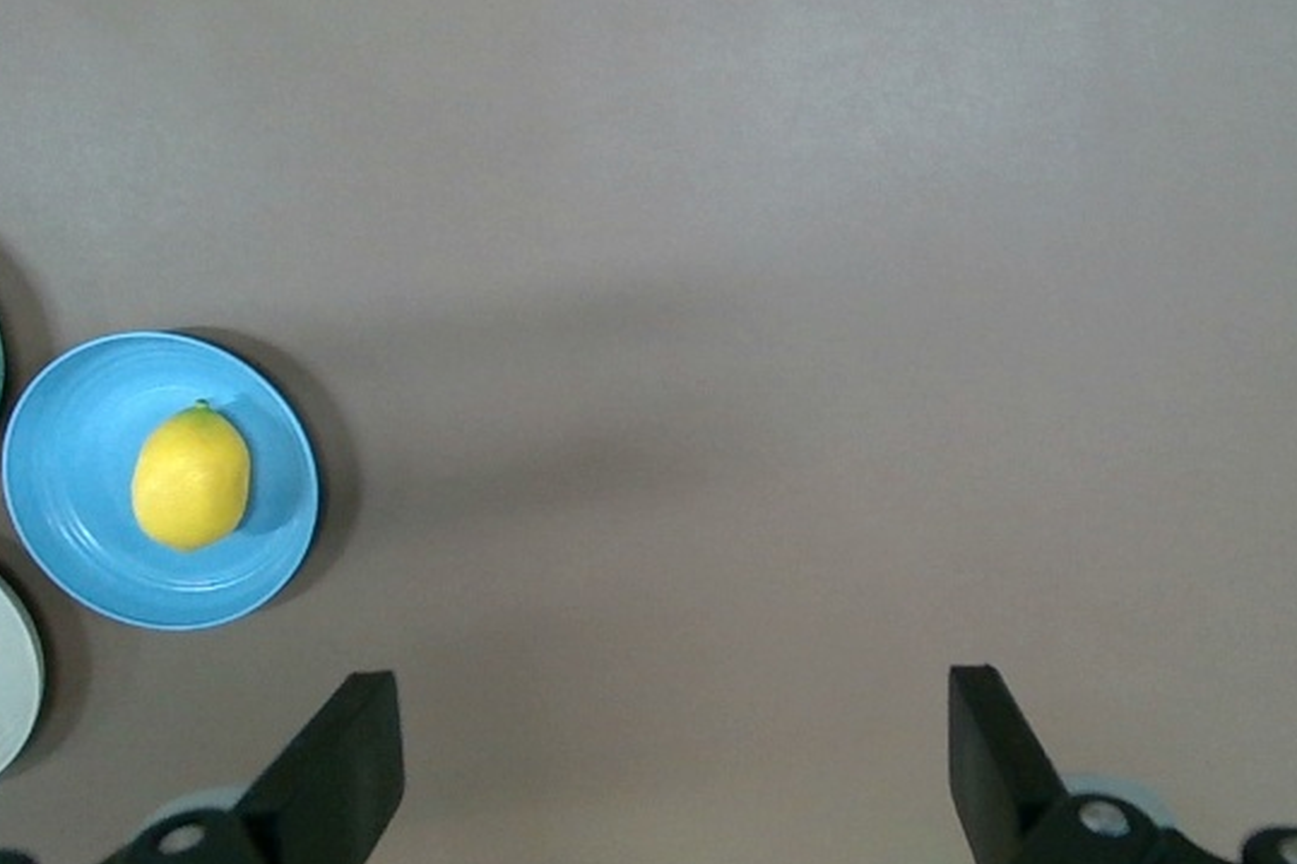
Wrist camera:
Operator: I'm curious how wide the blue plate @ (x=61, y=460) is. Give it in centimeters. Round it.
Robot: 19 centimeters
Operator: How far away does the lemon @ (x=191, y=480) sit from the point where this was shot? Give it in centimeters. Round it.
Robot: 55 centimeters
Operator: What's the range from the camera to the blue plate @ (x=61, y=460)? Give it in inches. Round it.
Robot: 23 inches
